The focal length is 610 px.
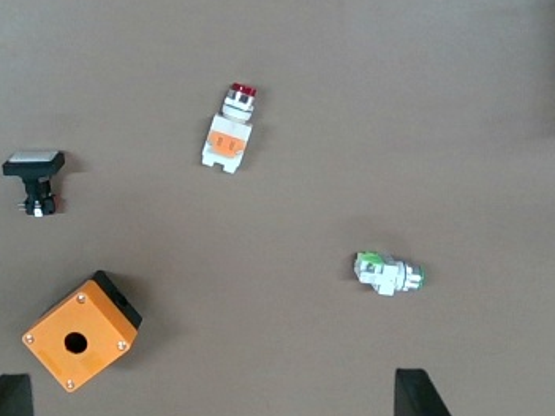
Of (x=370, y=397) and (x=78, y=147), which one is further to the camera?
(x=370, y=397)

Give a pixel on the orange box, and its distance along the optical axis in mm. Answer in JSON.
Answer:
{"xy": [83, 334], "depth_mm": 575}

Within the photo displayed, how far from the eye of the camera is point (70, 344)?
582mm

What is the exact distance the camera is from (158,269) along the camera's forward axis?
24.63 inches

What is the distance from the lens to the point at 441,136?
60.0cm

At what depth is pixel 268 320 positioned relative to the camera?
2.104 feet

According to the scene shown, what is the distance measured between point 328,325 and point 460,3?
1.126 ft

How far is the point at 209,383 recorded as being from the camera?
2.154 ft

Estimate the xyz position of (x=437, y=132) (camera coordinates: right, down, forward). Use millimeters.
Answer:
(155, -75, 599)

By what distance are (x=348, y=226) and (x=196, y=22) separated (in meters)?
0.25

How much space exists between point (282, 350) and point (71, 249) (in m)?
0.24

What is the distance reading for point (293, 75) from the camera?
0.58m

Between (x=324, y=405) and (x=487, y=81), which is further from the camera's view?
(x=324, y=405)

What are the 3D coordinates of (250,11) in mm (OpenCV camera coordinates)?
(-26, -186, 567)

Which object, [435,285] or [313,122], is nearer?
[313,122]

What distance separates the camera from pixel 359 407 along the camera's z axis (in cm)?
66.7

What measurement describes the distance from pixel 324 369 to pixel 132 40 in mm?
386

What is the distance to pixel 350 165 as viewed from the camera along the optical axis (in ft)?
1.99
